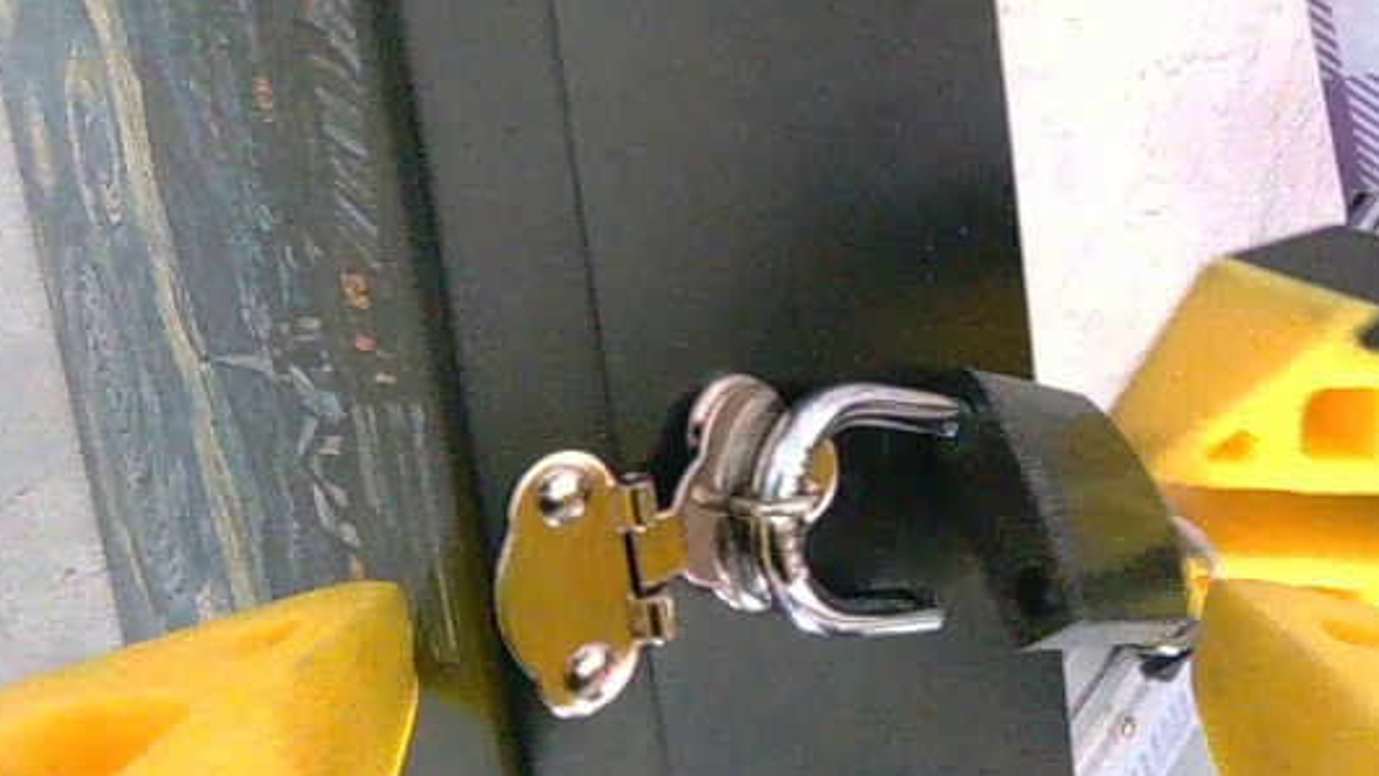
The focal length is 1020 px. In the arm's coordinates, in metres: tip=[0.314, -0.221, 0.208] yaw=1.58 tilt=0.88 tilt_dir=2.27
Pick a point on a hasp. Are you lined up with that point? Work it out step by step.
Hasp: pixel (585, 572)
Going straight down, the gripper lands at: (731, 610)
Gap right in the picture ≈ -0.015 m
Gap up in the picture ≈ 0.006 m
Picture right, in the arm's axes = (cos(yaw), sin(yaw)) = (cos(1.58), sin(1.58)) = (-0.009, 1.000)
Picture up, in the arm's axes = (-sin(yaw), cos(yaw)) = (-1.000, -0.009)
Move = gap right · picture right + gap up · picture up = -0.015 · (-0.009, 1.000) + 0.006 · (-1.000, -0.009) = (-0.006, -0.015) m
New position = tip + move = (0.314, -0.221) + (-0.006, -0.015) = (0.308, -0.236) m
Distance to move = √((-0.006)² + (-0.015)²) = 0.016 m
Lined up (within 0.02 m)? 0.016 < 0.02, so yes
